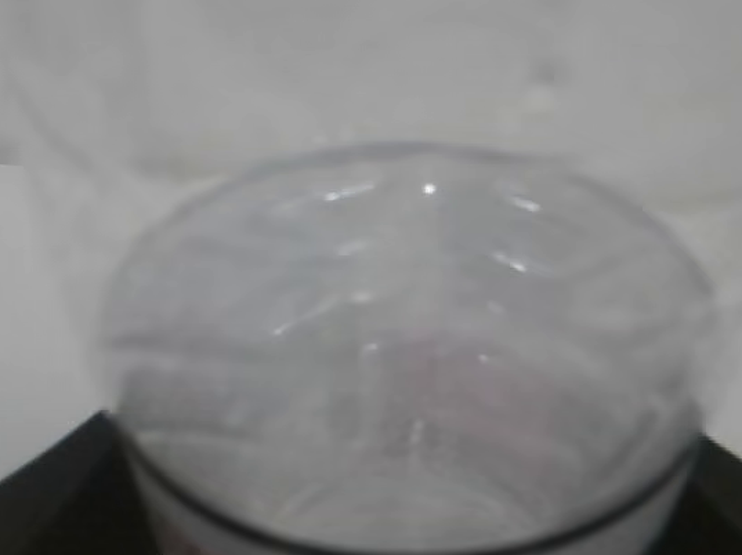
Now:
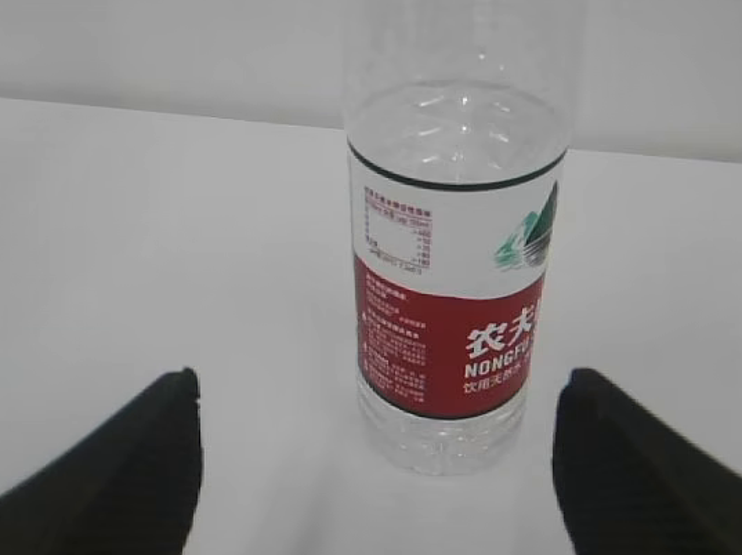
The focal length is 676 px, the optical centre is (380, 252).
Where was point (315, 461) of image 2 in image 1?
out of view
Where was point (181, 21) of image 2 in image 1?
[44, 41]
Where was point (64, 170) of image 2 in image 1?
out of view
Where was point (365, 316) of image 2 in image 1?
out of view
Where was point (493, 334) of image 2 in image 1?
out of view
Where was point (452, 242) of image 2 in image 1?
out of view
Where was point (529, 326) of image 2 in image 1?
out of view
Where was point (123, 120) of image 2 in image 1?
out of view
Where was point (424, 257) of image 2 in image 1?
out of view
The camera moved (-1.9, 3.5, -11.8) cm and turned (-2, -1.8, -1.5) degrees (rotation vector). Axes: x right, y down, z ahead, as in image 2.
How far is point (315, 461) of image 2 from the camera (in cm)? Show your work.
Same point in image 1: out of view, so can't triangulate
Depth ≈ 25.3 cm
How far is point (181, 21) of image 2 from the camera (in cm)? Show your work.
Same point in image 1: (44, 41)
Lens distortion: small
Without the rotation = (44, 41) rotated by (2, 1.8, 1.5) degrees = (72, 10)
Shift in x = 72 − 181 = -109 px
Pixels from centre = 72 − 380 = -308 px
Depth = (focal length × move right − pixels from centre × move ahead) / shift = (676 × (-1.9) − (-308) × (-11.8)) / (-109) = (-1284.4 − 3634.4) / (-109) = -4918.8 / (-109) = 45.1 cm
